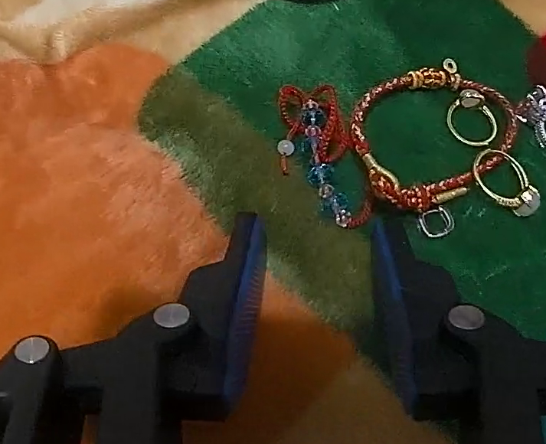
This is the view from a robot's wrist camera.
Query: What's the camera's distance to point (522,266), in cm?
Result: Point (522,266) has a depth from the camera of 12.7 centimetres.
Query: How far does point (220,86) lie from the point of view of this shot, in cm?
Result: The depth of point (220,86) is 14.8 centimetres.
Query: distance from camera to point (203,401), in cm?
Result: Along the camera's viewing axis, point (203,401) is 7.5 centimetres out.
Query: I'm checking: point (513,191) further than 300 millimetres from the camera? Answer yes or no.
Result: No.
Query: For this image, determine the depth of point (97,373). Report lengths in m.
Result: From the viewpoint of this photo, point (97,373) is 0.076 metres away.
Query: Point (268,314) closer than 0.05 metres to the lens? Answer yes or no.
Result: No.
